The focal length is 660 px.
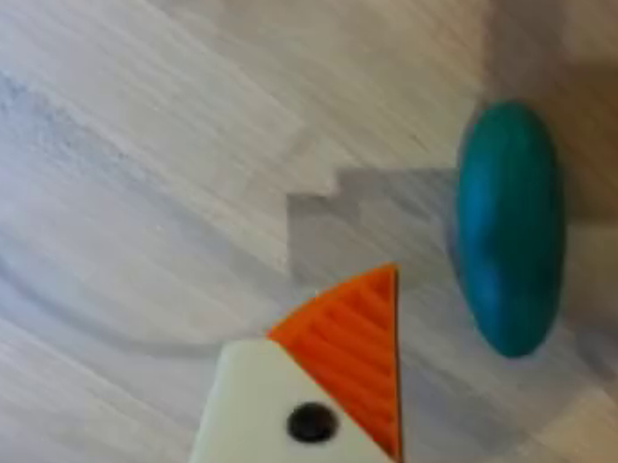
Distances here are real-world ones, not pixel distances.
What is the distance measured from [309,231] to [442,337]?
0.065m

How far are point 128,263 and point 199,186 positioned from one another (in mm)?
43

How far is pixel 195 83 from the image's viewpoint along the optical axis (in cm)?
21.8

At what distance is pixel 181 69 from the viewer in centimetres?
21.7

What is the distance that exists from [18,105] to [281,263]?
9.9cm

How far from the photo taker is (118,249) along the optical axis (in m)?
0.249

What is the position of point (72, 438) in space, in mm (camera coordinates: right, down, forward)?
(-100, 89, 292)

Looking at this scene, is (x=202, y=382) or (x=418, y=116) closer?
(x=418, y=116)

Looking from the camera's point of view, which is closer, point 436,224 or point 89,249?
point 436,224

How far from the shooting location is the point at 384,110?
0.212 m

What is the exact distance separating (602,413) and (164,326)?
0.580ft

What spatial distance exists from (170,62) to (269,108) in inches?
1.31

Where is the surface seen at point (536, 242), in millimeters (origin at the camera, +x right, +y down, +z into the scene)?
(69, 3, 193)

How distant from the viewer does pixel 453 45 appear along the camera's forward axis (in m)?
0.201

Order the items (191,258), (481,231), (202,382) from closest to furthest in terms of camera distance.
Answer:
(481,231) → (191,258) → (202,382)

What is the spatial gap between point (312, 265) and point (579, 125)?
0.103 metres

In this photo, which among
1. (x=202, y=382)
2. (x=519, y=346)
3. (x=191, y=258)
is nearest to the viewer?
(x=519, y=346)

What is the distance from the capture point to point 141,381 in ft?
0.896

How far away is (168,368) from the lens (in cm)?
26.8

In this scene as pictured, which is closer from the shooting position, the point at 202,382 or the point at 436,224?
the point at 436,224

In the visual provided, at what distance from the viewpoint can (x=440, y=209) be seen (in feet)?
0.731

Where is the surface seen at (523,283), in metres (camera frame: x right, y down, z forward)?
(0.067, 0.016, 0.199)

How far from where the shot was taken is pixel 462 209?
0.201 m
